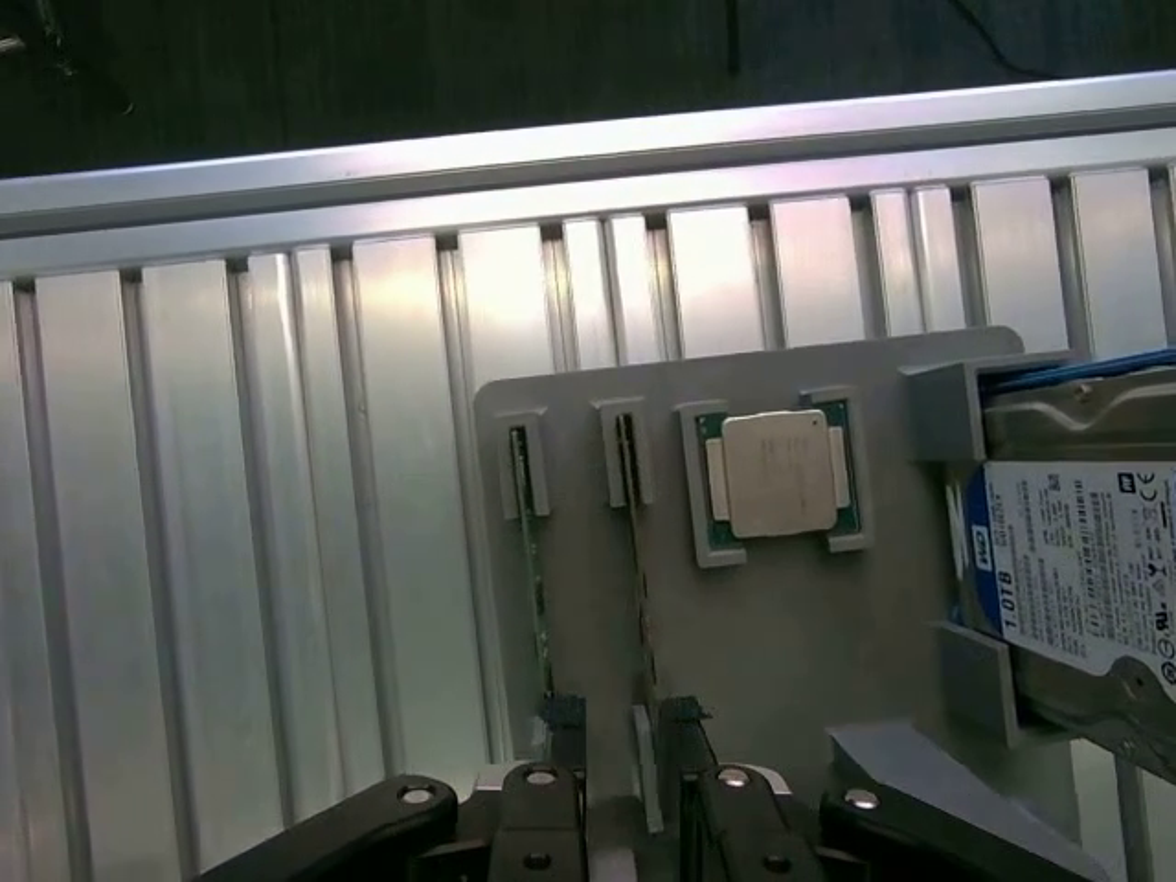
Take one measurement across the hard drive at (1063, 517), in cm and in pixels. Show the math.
True size ≈ 10.6 cm
Endpoints: (1063, 368), (1063, 726)
Size in pixels = 726 − 368 = 358 px
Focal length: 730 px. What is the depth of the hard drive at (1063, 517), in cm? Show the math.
Depth = focal length × true size / size in pixels = 730 × 10.6 / 358 = 21.6 cm
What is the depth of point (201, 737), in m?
0.266
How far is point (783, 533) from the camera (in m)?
0.253
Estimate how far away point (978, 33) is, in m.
1.177
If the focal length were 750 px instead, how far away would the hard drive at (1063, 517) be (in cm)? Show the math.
Depth = focal length × true size / size in pixels = 750 × 10.6 / 358 = 22.2 cm
